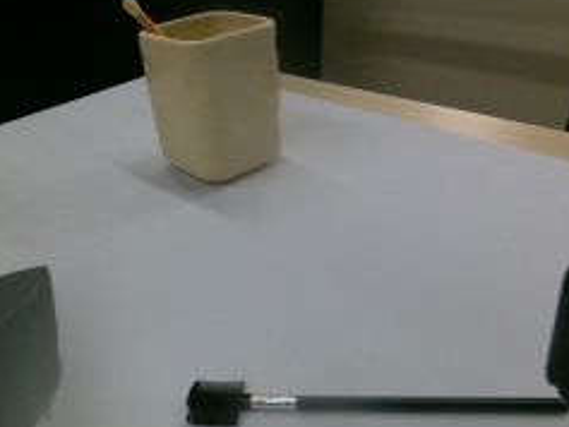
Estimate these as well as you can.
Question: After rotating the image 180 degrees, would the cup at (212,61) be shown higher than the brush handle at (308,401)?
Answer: no

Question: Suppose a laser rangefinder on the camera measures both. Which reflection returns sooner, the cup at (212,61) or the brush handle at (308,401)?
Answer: the brush handle

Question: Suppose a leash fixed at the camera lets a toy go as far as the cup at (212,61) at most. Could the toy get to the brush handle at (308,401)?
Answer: yes

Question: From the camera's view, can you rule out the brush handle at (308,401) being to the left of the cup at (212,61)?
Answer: yes

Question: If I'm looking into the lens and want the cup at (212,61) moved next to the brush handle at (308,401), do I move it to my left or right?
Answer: left

